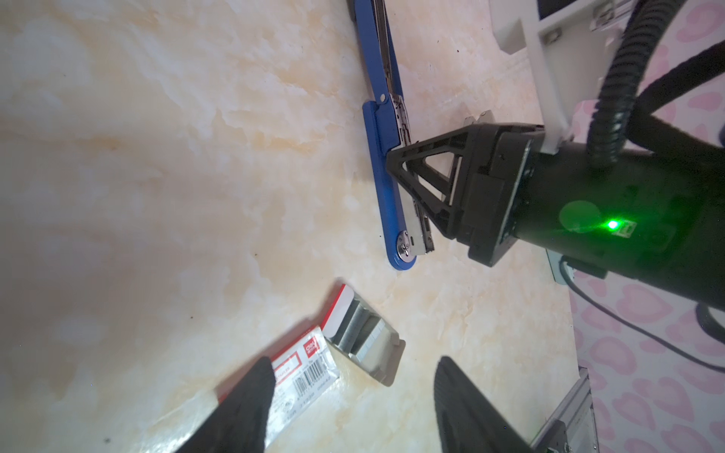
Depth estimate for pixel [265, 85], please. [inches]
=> 7.2 inches, roughly.
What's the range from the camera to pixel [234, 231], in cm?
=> The depth is 16.1 centimeters.
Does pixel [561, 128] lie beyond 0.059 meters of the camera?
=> Yes
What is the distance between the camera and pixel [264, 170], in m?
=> Close to 0.177 meters.
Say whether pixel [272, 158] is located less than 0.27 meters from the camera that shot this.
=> Yes
